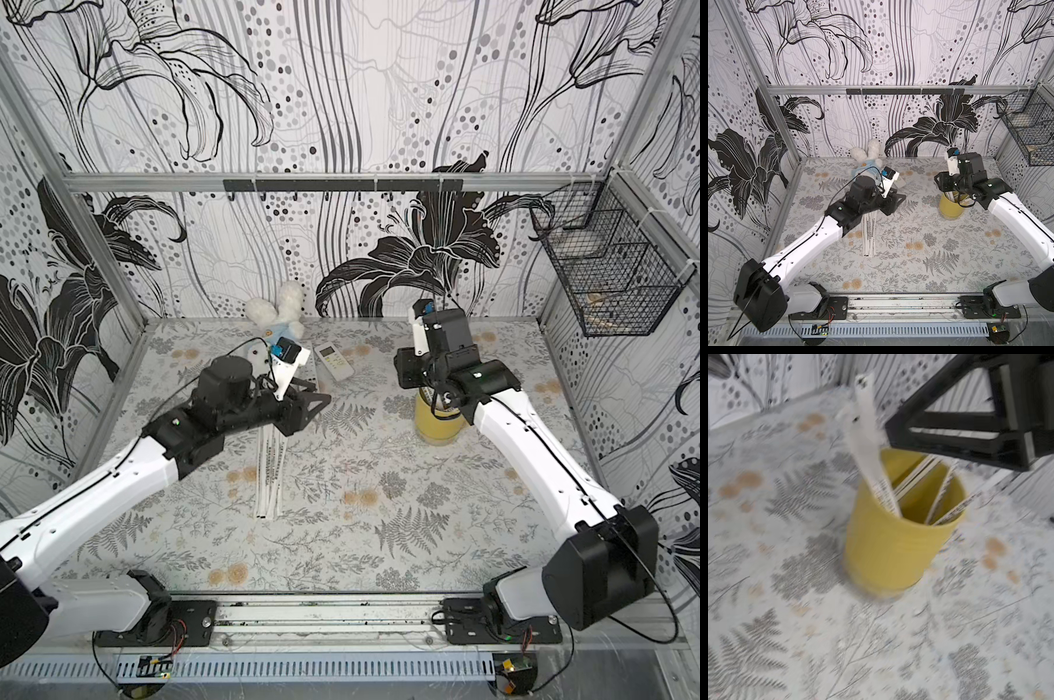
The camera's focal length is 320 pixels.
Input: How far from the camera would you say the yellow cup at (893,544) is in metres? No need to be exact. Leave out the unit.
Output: 0.33
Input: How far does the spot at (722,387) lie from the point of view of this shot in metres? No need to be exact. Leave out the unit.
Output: 0.54
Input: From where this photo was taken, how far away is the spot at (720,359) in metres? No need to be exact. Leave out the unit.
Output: 0.51
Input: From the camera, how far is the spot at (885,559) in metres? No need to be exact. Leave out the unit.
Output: 0.35
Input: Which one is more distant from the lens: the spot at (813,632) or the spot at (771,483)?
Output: spot at (771,483)
